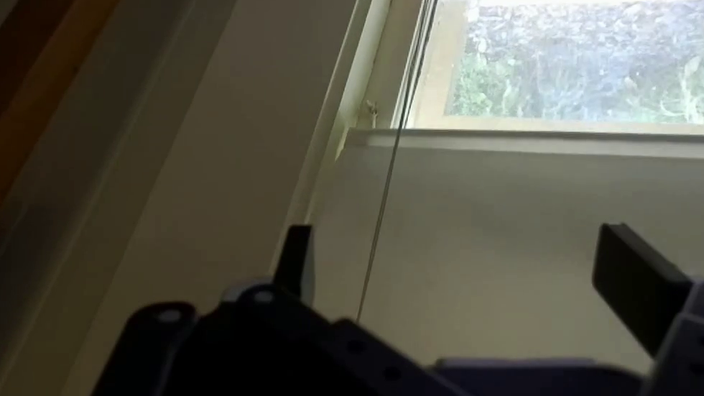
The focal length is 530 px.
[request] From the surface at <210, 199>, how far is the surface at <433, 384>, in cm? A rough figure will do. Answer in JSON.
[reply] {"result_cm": 41}
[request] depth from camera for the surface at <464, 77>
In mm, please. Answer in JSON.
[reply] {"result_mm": 551}
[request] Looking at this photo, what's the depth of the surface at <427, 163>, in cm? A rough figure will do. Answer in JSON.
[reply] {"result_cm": 45}
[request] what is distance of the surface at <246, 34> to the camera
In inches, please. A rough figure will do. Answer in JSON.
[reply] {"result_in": 22}
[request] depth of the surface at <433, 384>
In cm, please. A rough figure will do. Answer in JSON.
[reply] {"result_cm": 8}
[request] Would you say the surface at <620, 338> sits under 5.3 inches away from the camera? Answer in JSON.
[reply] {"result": false}
